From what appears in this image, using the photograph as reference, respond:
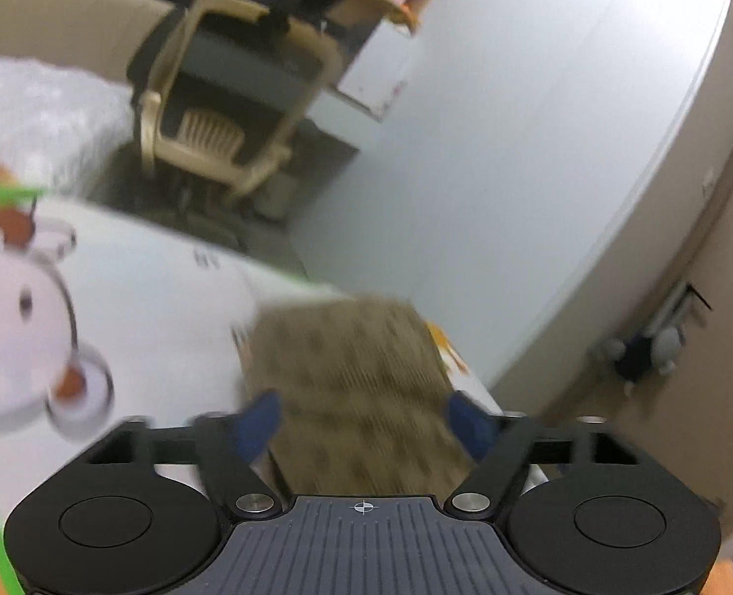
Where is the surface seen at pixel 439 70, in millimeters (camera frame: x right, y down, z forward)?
(291, -908, 1243)

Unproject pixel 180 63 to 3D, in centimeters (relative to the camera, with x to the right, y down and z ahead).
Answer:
(-52.1, -66.8, 78.5)

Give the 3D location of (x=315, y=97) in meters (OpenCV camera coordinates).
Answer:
(-0.147, -0.586, 0.950)

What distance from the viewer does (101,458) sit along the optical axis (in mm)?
66

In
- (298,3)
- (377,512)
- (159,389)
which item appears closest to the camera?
(377,512)

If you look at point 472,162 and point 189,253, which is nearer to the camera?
point 189,253

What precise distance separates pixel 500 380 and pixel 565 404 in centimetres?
44.2

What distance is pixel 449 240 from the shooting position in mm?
1069

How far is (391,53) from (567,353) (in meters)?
1.470

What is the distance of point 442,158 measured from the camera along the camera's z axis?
1.152 m

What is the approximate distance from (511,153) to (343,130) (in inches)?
32.70

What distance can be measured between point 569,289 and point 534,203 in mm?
242

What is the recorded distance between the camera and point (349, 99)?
145.0 centimetres

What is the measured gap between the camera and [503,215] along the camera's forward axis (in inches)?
36.51

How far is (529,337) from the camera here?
0.823 meters

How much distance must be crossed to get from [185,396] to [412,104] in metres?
1.448

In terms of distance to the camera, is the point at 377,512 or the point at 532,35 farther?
the point at 532,35

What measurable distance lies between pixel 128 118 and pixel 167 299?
76.8 cm

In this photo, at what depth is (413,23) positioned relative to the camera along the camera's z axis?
149.3cm

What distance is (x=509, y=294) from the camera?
87.7 centimetres

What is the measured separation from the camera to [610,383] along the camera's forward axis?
100.5 cm

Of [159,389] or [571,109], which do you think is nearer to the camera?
[159,389]

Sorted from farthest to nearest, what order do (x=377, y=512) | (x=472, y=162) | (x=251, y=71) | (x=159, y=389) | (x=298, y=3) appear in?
1. (x=472, y=162)
2. (x=251, y=71)
3. (x=298, y=3)
4. (x=159, y=389)
5. (x=377, y=512)
